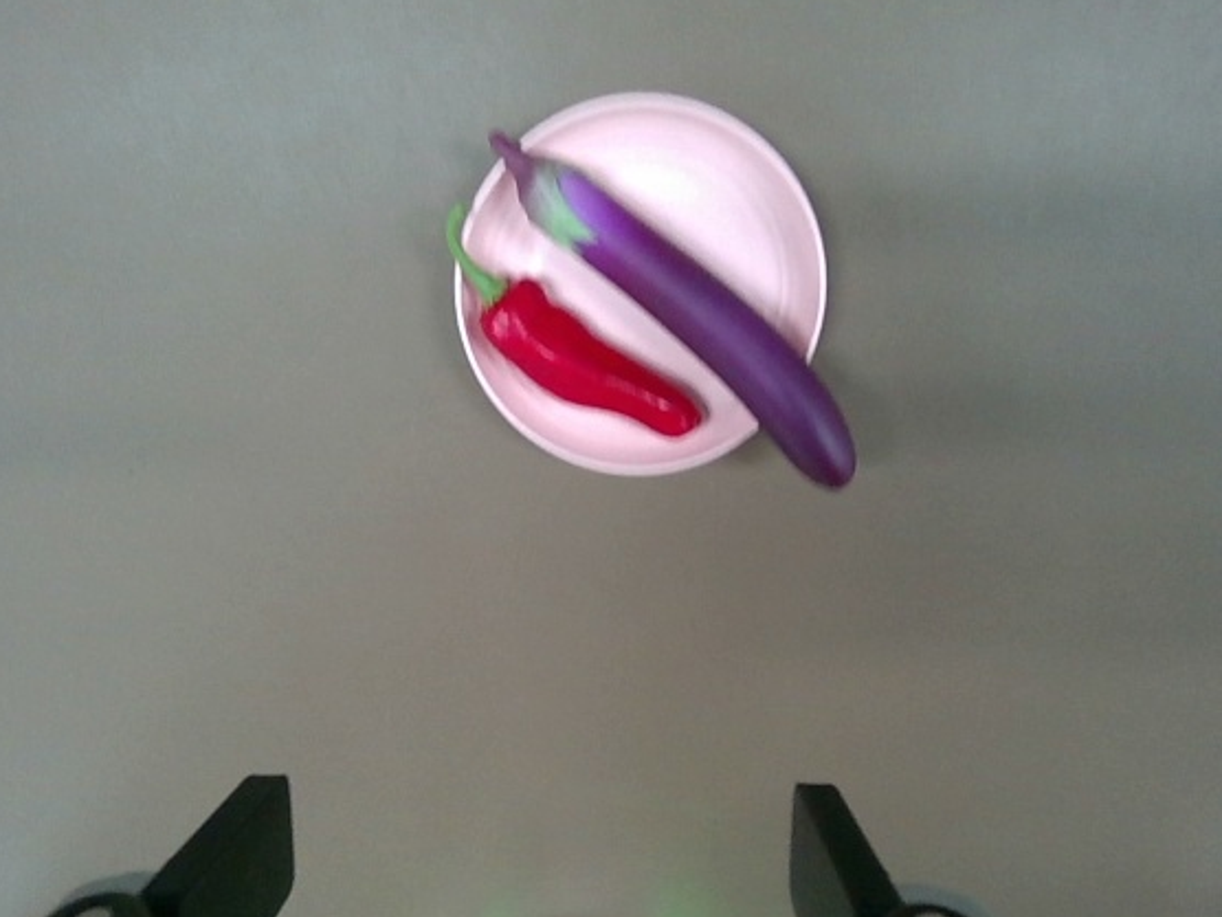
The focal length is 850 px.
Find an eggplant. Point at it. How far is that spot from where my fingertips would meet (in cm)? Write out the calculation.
Where the fingertips would meet: pixel (542, 833), depth ~ 16.4 cm
Eggplant: pixel (743, 348), depth ~ 43.4 cm
Ahead = object depth - fingertip depth = 43.4 - 16.4 = 27.0 cm
Right of the fingertips ~ 8.6 cm
Down from the fingertips ~ -14.5 cm
Distance = sqrt(ahead**2 + right**2 + down**2) = sqrt(27.0**2 + 8.6**2 + (-14.5)**2) = 31.8 cm
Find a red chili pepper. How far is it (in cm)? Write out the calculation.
Position in the image: (528, 326)
Edges: (455, 259), (667, 434)
Apparent size = sqrt((667 - 455)**2 + (434 - 259)**2) = 275 px
Actual size ~ 14.9 cm
Distance from the camera = focal length * actual size / apparent size = 850 * 14.9 / 275 = 46.1 cm
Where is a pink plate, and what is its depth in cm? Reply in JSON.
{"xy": [669, 155], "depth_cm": 44.5}
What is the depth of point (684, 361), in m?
0.491
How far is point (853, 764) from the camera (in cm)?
61.0
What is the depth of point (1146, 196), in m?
0.453
